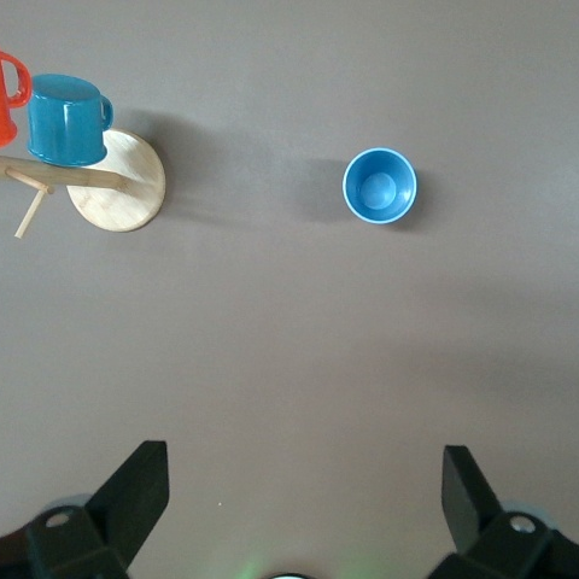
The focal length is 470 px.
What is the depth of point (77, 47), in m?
0.589
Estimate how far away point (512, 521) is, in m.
0.109
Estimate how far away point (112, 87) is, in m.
0.595
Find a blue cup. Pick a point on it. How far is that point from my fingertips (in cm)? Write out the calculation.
Where the fingertips would meet: at (306, 471), depth ≈ 16.4 cm
Blue cup: at (70, 115), depth ≈ 44.8 cm
Forward = object depth − fingertip depth = 44.8 − 16.4 = 28.4 cm
Right of the fingertips ≈ -24.6 cm
Down from the fingertips ≈ -23.6 cm
Distance = √(forward² + right² + down²) = √(28.4² + (-24.6)² + (-23.6)²) = 44.4 cm
